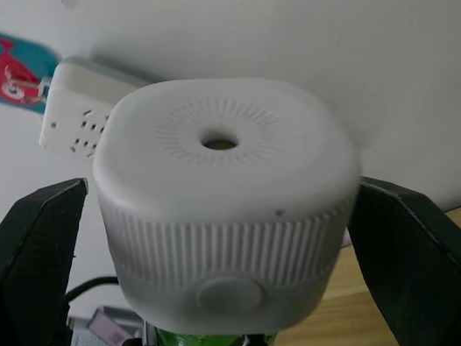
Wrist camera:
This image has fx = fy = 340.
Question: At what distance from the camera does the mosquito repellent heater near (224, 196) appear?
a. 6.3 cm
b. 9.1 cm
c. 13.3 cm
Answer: a. 6.3 cm

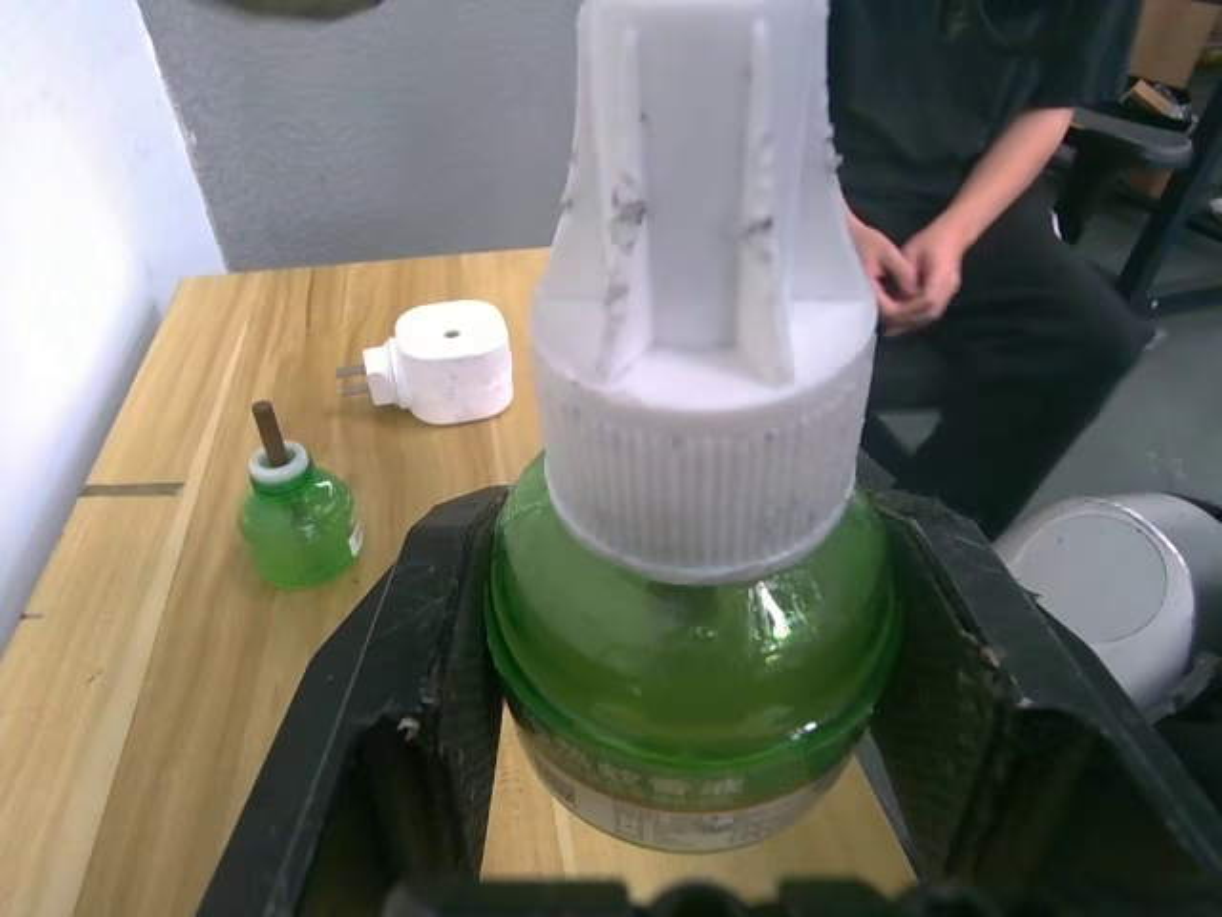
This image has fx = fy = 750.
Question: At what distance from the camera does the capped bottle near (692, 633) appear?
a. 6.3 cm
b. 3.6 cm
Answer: a. 6.3 cm

